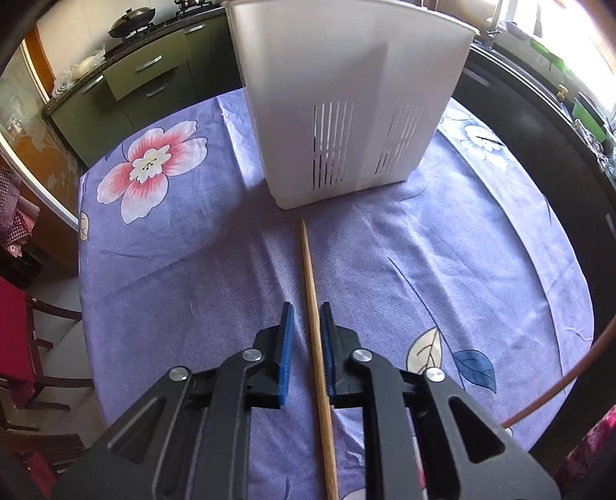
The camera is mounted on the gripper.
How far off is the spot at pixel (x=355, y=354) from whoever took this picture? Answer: The spot at pixel (x=355, y=354) lies at roughly 0.08m from the camera.
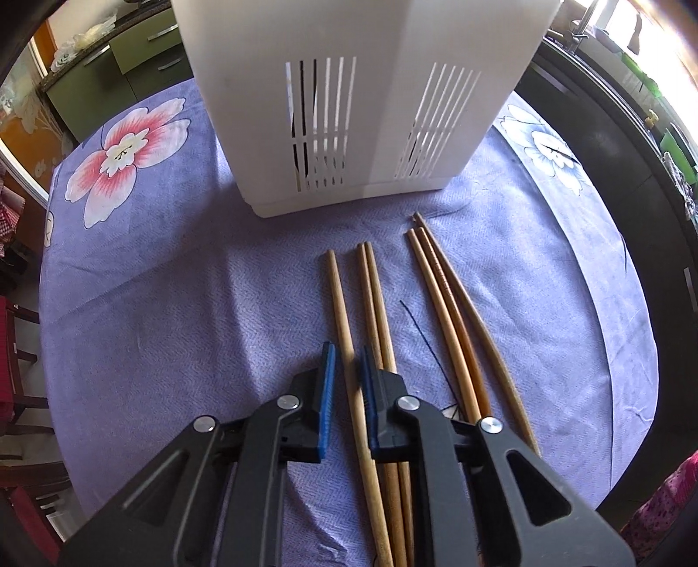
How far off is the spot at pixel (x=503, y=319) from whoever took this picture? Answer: The spot at pixel (x=503, y=319) lies at roughly 0.14m from the camera.
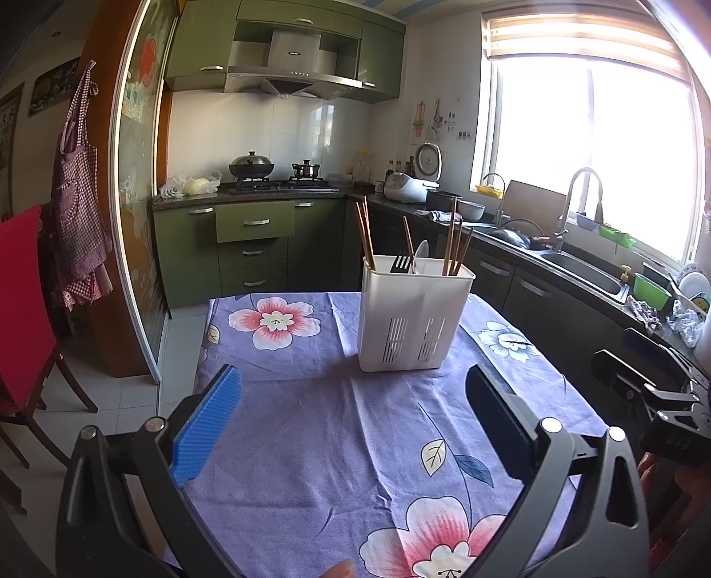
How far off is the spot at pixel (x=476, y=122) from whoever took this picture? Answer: The spot at pixel (x=476, y=122) lies at roughly 1.36m from the camera.
